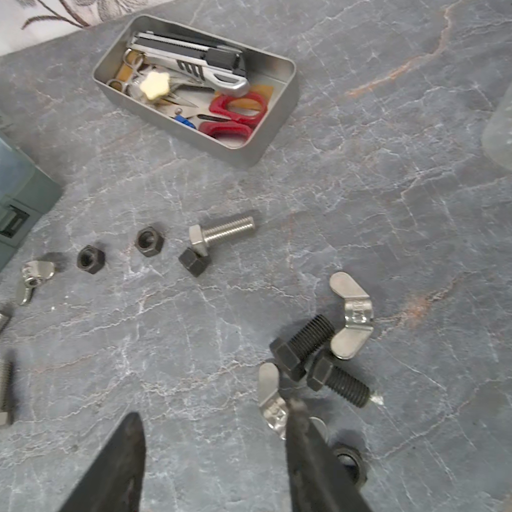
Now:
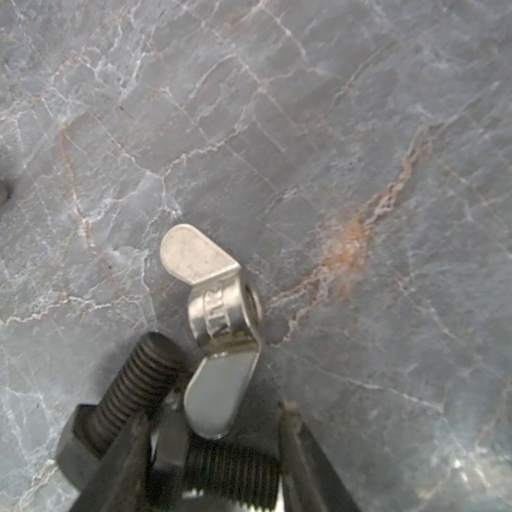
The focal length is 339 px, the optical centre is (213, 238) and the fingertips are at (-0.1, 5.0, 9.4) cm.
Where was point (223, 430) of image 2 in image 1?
[348, 356]
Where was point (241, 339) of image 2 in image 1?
[368, 323]
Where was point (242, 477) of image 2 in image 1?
[349, 390]
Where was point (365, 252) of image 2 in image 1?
[425, 312]
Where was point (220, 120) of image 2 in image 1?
[371, 236]
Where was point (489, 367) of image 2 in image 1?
[470, 377]
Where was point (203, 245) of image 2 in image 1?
[352, 283]
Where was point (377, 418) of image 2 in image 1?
[414, 385]
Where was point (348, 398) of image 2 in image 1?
[403, 372]
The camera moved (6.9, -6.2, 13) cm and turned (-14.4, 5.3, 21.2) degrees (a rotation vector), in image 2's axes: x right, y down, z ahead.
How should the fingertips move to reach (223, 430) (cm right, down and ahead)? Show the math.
In image 1: (348, 356)
Lens distortion: small
Without the rotation = (348, 356) rotated by (14.4, -5.3, -21.2) degrees = (325, 219)
Shift in y = 219 - 430 = -211 px
Pixels from centre = 219 - 238 = -19 px
Depth = (focal length × move down - pixels from centre × move ahead) / shift = (339 × (-6.2) - (-19) × 13) / (-211) = (-2101.8 - (-247)) / (-211) = -1854.8 / (-211) = 8.8 cm
Right of the camera ≈ 0.3 cm
Down from the camera ≈ 4.7 cm
Offset = (right, down, depth) - fingertips = (0.3, 4.7, 8.8) - (-0.1, 5.0, 9.4) = (0.4, -0.3, -0.6) cm
Would closing now pinch that exact spot? yes
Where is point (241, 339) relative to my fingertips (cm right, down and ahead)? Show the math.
In image 1: (368, 323)
Lens distortion: small
Without the rotation = (368, 323) rotated by (14.4, -5.3, -21.2) degrees = (335, 184)
Shift in y = 184 - 339 = -155 px
Pixels from centre = 184 - 238 = -54 px
Depth = (focal length × move down - pixels from centre × move ahead) / shift = (339 × (-6.2) - (-54) × 13) / (-155) = (-2101.8 - (-702)) / (-155) = -1399.8 / (-155) = 9.0 cm
Right of the camera ≈ 0.8 cm
Down from the camera ≈ 2.5 cm
Offset = (right, down, depth) - fingertips = (0.8, 2.5, 9.0) - (-0.1, 5.0, 9.4) = (0.9, -2.5, -0.4) cm
Would closing now pinch that exact spot? no
